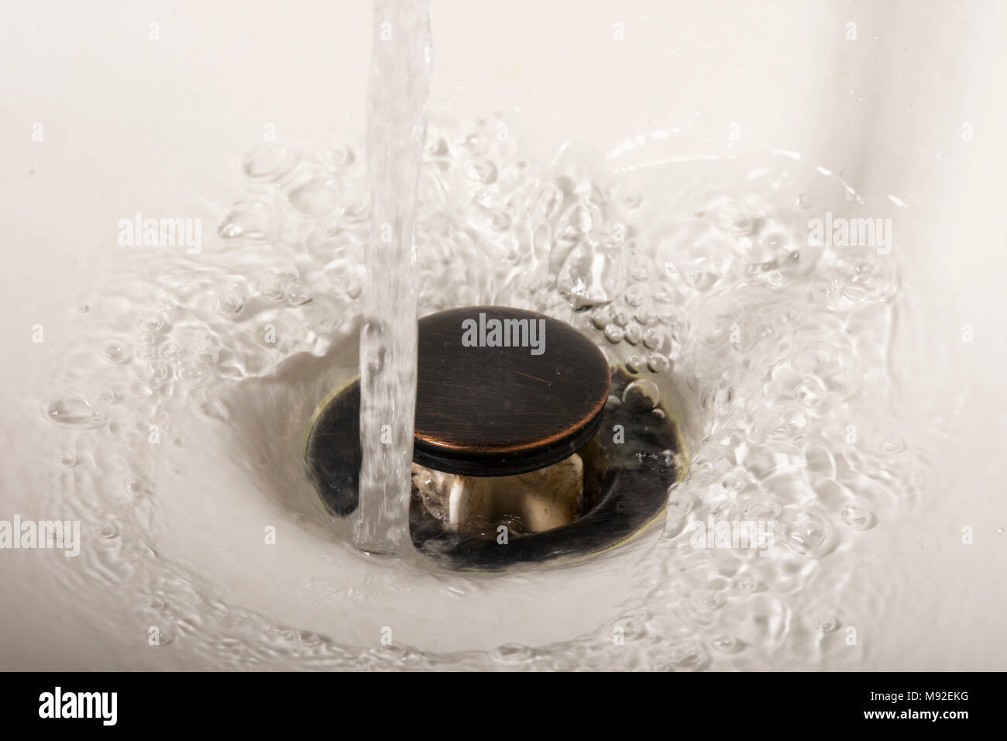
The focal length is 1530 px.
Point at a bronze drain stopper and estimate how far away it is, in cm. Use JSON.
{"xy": [513, 433], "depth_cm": 25.3}
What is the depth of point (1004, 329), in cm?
25.7
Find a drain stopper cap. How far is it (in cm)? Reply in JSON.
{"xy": [503, 391], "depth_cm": 26.0}
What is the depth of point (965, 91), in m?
0.266
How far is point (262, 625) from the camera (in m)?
0.229
